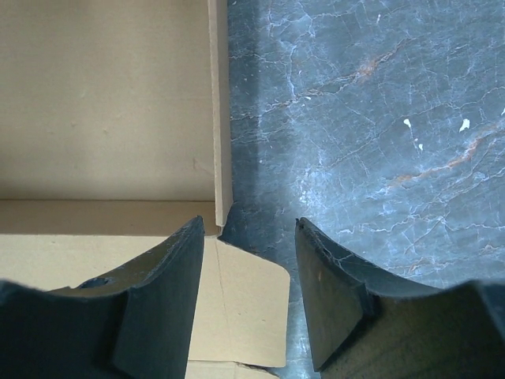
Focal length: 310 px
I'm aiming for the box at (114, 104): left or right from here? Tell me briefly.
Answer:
The box at (114, 104) lies to the gripper's left.
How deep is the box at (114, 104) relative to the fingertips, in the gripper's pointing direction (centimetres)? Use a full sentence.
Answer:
Along the gripper's pointing direction, the box at (114, 104) lies ahead of the fingertips by 14.5 centimetres.
